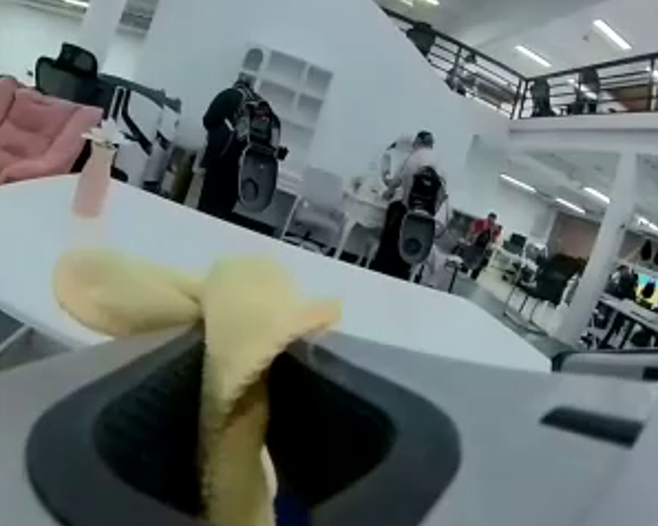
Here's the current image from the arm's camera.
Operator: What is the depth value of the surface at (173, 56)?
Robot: Depth: 2.71 meters.
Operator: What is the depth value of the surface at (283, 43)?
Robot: Depth: 2.93 meters.
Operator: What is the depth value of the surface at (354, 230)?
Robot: Depth: 3.73 meters.
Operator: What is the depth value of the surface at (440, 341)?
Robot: Depth: 0.69 meters.
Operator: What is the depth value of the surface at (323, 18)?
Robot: Depth: 2.97 meters.
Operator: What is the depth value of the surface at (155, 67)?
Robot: Depth: 2.71 meters.
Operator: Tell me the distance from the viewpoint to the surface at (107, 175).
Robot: It's 0.49 meters away.
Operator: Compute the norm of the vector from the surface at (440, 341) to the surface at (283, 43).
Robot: About 3.34 meters.
